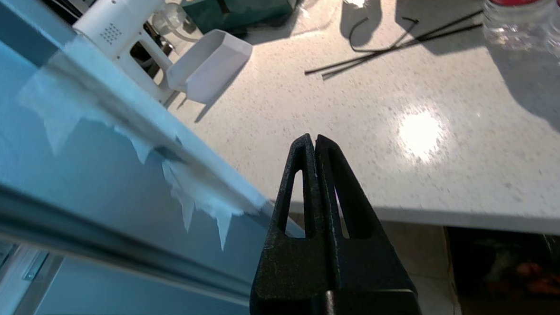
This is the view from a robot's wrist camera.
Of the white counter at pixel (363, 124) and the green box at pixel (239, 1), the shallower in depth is the white counter.
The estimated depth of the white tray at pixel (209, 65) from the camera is 20.7 inches.
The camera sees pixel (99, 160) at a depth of 4.9 inches.
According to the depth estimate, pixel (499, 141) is 11.7 inches from the camera.
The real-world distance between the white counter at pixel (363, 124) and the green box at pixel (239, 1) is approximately 14.2 inches.
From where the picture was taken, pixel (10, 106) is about 3.9 inches away.
